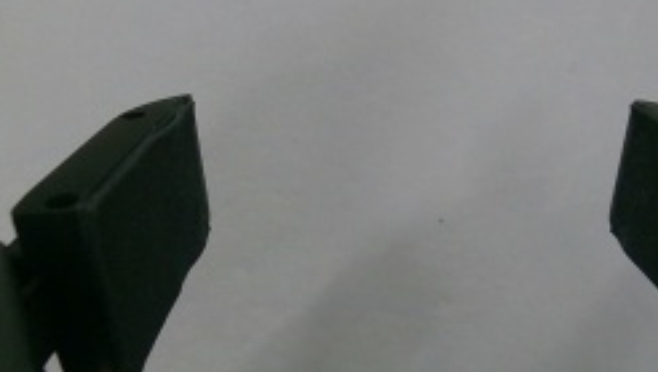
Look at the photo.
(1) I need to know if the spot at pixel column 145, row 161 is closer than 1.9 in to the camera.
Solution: No.
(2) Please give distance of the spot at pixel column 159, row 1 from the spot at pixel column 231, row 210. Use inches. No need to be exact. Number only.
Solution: 3
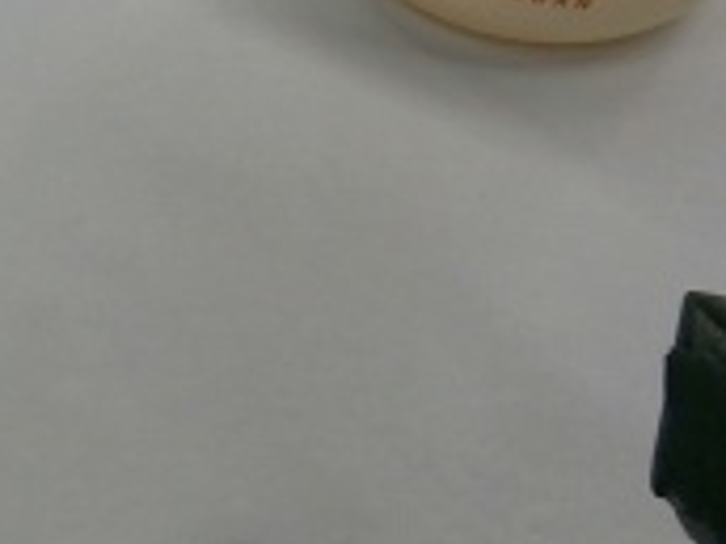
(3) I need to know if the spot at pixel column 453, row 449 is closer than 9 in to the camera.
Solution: Yes.
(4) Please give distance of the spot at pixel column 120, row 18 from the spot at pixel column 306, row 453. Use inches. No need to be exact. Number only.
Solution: 5
